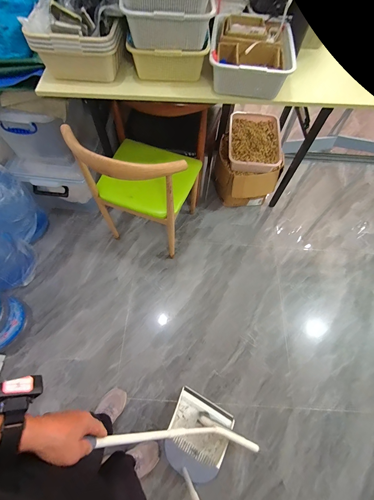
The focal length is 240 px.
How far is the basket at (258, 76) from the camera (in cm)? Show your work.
Opposite edges: (208, 57), (296, 57)
True span ≈ 30.4 cm
Apparent span = 296 − 208 = 88 px
Depth = focal length × true span ÷ apparent span = 240 × 30.4 ÷ 88 = 82.9 cm
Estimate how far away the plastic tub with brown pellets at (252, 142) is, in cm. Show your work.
Opposite edges: (255, 113), (255, 173)
True span ≈ 33.0 cm
Apparent span = 173 − 113 = 60 px
Depth = focal length × true span ÷ apparent span = 240 × 33.0 ÷ 60 = 132.0 cm
